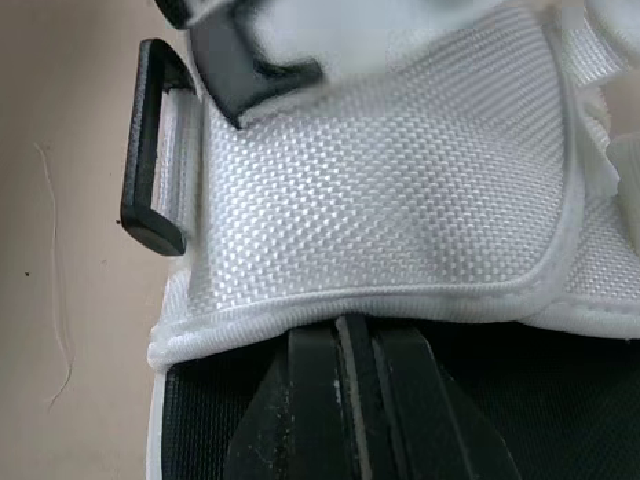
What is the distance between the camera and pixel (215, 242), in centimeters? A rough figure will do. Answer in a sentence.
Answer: The camera sees pixel (215, 242) at a depth of 9 cm.
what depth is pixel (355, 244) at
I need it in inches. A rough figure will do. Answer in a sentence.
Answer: Pixel (355, 244) sits 3 in from the camera.
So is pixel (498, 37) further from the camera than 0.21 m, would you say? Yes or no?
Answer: no
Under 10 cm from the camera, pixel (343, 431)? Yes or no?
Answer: yes
